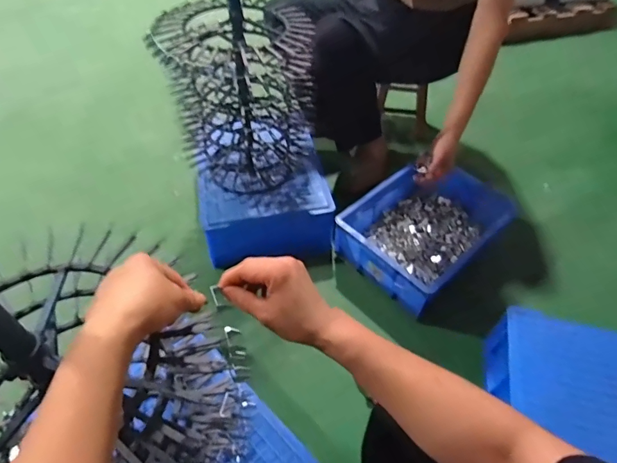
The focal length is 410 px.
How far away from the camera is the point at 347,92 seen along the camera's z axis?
1.214 meters

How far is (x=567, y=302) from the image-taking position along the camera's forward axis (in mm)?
1362

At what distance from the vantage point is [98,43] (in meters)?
1.693

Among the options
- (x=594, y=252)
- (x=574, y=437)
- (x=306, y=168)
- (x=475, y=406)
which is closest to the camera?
(x=475, y=406)

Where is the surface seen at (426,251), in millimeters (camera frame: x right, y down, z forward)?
(313, 53, 1090)

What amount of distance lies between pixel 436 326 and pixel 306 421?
383mm

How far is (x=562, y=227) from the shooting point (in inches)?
52.27

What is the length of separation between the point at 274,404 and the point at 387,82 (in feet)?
3.370

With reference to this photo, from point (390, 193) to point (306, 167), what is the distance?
0.258m

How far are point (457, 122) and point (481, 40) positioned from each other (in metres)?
0.182

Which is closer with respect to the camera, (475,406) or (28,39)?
(475,406)

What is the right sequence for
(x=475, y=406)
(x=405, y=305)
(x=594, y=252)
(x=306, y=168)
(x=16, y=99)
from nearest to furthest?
(x=475, y=406) < (x=405, y=305) < (x=306, y=168) < (x=594, y=252) < (x=16, y=99)

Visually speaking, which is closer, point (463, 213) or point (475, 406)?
point (475, 406)

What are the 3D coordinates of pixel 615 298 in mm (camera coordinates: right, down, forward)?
(953, 208, 1279)

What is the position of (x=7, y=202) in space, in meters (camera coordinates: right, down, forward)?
(-1.101, -0.107, 1.505)

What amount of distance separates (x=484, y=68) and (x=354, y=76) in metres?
0.350

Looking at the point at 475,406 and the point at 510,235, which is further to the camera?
the point at 510,235

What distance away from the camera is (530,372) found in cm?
78.8

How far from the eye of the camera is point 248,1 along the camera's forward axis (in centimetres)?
96.2

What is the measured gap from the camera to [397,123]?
1510mm

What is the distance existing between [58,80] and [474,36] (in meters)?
1.542

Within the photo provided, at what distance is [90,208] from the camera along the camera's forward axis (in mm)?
1677

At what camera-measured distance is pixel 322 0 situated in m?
1.166
